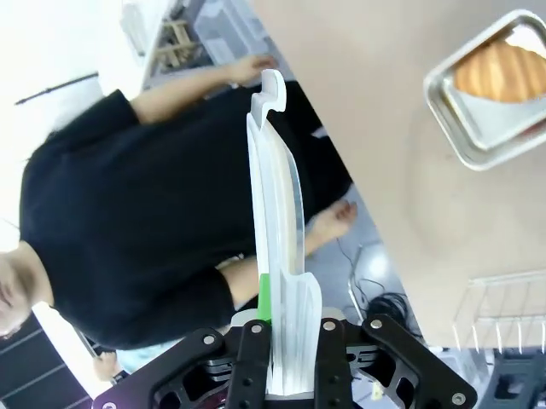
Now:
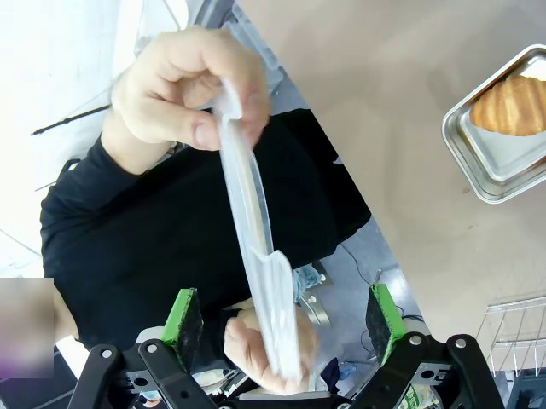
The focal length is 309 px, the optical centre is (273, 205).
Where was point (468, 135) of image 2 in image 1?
[452, 100]
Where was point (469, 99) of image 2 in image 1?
[453, 62]
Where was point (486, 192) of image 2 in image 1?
[469, 157]
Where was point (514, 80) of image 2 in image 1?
[499, 46]
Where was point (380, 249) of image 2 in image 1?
[362, 224]
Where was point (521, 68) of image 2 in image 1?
[506, 34]
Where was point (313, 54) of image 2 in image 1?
[297, 19]
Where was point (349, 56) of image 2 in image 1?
[333, 20]
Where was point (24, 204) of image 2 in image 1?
[7, 178]
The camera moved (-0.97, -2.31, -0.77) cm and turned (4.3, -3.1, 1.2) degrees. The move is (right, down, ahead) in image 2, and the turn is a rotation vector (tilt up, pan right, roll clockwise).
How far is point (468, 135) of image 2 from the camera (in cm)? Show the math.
Match in image 1: (452, 100)
Lens distortion: too large to triangulate
Depth by eye ≈ 35.0 cm
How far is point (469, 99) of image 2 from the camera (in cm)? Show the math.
Match in image 1: (453, 62)
Lens distortion: too large to triangulate
Depth by eye ≈ 28.7 cm
